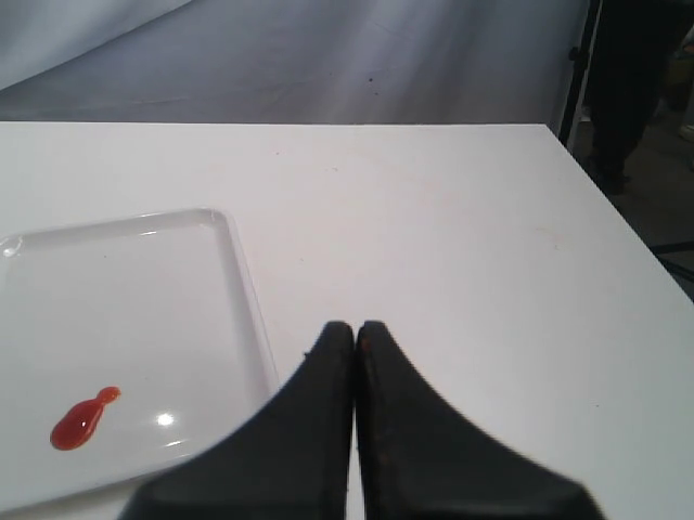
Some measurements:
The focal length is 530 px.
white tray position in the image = (184, 315)
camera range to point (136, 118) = 119.7cm
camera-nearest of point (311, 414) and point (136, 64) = point (311, 414)
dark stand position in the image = (579, 65)
